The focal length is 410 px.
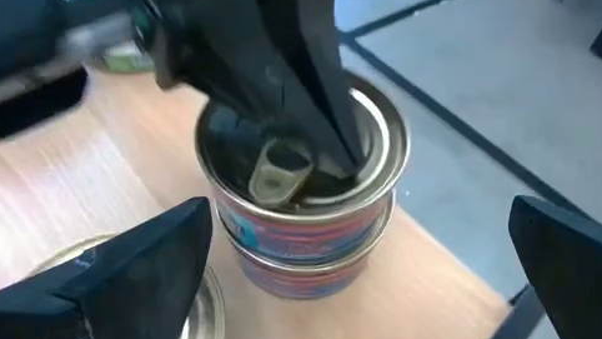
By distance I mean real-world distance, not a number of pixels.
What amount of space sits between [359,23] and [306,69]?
1.996m

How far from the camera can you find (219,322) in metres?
0.192

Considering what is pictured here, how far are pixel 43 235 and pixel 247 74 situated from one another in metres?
0.164

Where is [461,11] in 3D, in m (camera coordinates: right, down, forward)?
(0.879, -0.862, 2.115)

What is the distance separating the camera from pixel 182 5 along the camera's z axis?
108 millimetres

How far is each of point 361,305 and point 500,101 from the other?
5.692ft

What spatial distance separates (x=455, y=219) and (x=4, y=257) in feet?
4.242

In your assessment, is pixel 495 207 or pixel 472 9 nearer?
pixel 495 207

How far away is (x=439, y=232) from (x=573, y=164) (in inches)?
26.29

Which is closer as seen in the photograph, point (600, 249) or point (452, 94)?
point (600, 249)

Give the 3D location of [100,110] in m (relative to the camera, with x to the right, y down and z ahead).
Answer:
(-0.134, -0.040, 0.282)

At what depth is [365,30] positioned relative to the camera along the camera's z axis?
1.976m

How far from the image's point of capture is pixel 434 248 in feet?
0.725

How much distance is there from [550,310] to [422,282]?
0.407 feet

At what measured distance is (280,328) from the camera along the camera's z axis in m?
0.192

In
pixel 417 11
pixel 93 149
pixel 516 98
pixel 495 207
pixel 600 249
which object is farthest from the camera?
pixel 417 11

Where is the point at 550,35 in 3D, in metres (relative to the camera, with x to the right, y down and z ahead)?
(1.317, -0.705, 2.002)

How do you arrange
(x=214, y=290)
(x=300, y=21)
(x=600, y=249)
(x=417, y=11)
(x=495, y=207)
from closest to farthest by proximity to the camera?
(x=600, y=249)
(x=300, y=21)
(x=214, y=290)
(x=495, y=207)
(x=417, y=11)

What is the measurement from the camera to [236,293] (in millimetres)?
202

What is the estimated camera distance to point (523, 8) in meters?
2.163

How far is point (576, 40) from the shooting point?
1.985 metres

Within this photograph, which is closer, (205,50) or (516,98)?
(205,50)

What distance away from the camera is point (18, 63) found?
0.102 m
